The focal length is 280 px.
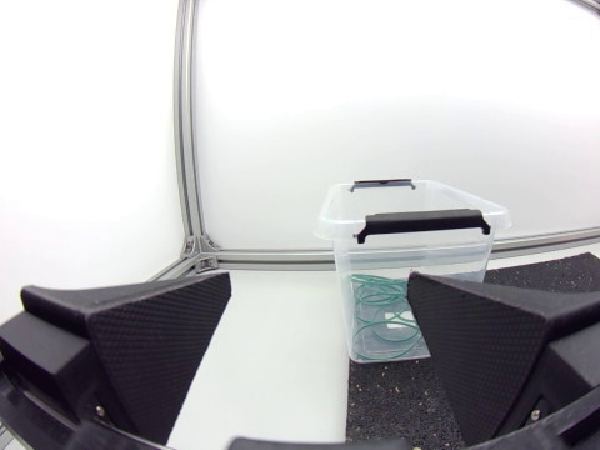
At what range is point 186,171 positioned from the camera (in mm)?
621

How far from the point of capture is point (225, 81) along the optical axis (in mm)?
593

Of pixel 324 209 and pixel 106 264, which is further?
pixel 106 264

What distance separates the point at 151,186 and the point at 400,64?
1.947 ft

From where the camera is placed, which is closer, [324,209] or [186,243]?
[324,209]

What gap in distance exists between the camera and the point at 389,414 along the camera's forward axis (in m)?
0.216

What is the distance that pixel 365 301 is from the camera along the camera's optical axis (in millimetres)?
266

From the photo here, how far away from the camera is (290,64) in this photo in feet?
1.831

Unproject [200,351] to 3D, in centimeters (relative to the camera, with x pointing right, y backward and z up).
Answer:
(-3.3, -8.4, -4.3)

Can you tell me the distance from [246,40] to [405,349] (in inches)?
26.93

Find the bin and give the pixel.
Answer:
(409, 265)

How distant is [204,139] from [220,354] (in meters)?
0.494

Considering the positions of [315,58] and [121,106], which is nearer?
[121,106]

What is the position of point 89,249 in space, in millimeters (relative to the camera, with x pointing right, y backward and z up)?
(-340, -364, -46)

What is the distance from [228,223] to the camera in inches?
26.67

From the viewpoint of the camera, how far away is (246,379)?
0.975ft

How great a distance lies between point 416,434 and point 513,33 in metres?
0.819

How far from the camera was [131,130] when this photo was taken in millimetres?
455
